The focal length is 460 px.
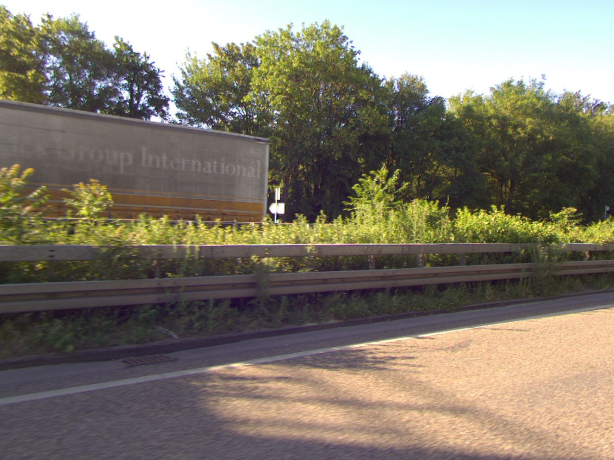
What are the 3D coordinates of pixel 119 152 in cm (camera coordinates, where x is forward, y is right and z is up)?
(1274, -546, 216)

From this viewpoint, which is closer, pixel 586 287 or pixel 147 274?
pixel 147 274

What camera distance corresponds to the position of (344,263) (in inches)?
327

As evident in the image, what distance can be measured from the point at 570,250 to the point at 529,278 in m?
3.78

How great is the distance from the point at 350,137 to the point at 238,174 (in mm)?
20546

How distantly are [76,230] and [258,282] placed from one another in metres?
2.59

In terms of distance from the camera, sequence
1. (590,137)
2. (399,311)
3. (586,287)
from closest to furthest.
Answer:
(399,311) → (586,287) → (590,137)

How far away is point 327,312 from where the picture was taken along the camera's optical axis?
7.07 meters

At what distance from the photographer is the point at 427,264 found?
933cm

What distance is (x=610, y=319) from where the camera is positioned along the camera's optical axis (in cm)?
824

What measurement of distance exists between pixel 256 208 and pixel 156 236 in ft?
30.6

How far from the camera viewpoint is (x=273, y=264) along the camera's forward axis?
23.0 ft

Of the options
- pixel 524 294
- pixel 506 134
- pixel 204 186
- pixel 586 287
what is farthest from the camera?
pixel 506 134

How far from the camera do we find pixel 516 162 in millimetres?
42206

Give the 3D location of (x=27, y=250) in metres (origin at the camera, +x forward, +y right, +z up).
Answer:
(4.91, -3.18, -0.23)

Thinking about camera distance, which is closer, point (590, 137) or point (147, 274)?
point (147, 274)

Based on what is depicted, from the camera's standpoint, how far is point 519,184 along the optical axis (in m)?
46.0

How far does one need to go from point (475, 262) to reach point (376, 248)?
236 centimetres

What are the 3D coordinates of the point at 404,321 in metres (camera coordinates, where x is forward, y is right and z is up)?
(7.35, 1.50, -1.38)

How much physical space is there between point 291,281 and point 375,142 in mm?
33364

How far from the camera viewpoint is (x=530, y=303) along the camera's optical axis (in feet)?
31.8

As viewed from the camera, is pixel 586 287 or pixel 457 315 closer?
pixel 457 315

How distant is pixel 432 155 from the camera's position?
3918cm
